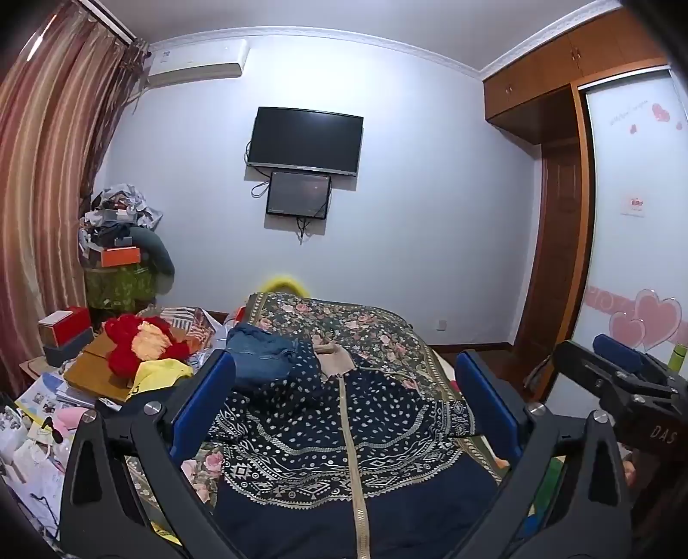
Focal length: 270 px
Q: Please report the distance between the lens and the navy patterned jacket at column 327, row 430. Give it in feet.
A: 1.5 ft
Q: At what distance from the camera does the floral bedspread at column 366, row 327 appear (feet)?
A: 3.3 ft
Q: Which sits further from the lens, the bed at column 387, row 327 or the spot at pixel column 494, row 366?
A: The spot at pixel column 494, row 366
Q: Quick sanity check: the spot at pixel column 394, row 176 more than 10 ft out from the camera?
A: No
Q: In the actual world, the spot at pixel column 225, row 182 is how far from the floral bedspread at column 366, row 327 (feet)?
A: 4.4 ft
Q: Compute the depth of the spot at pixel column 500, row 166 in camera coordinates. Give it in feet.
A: 6.0 ft
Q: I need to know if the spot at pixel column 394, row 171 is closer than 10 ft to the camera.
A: Yes
